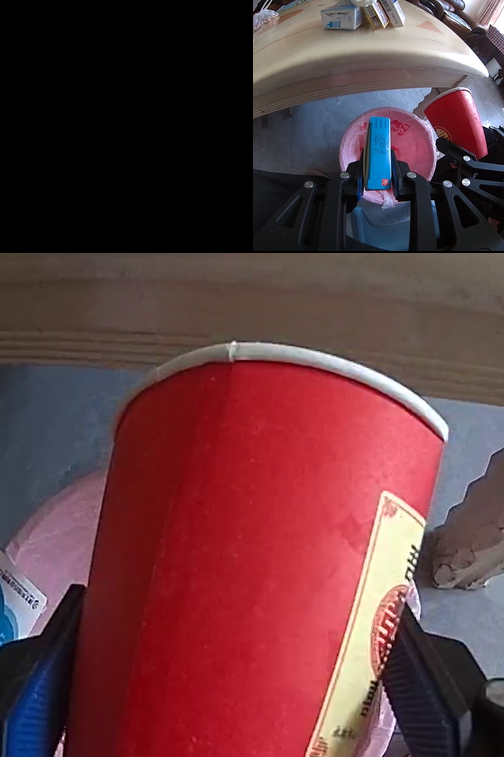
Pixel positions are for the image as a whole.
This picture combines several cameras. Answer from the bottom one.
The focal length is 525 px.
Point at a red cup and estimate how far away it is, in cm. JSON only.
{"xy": [238, 600], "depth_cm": 8.2}
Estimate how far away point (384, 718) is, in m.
0.252
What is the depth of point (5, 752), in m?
0.066
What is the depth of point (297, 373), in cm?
9.5
